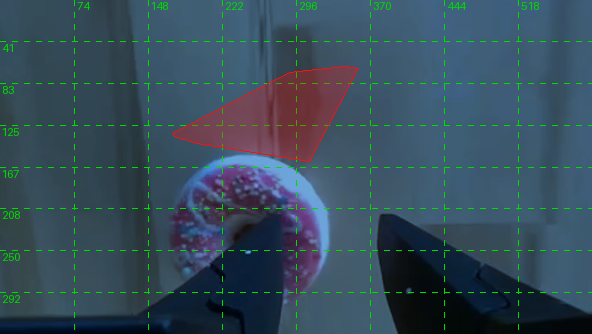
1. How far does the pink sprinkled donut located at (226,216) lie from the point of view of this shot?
~10.7 centimetres.
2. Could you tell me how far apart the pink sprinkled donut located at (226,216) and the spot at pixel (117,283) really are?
~5.9 centimetres.
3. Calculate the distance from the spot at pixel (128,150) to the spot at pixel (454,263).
~10.0 centimetres.
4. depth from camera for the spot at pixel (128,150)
~12.8 centimetres.
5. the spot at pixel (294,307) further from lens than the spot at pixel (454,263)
Yes.
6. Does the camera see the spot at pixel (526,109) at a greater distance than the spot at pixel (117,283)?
No.
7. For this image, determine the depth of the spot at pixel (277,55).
~11.8 centimetres.
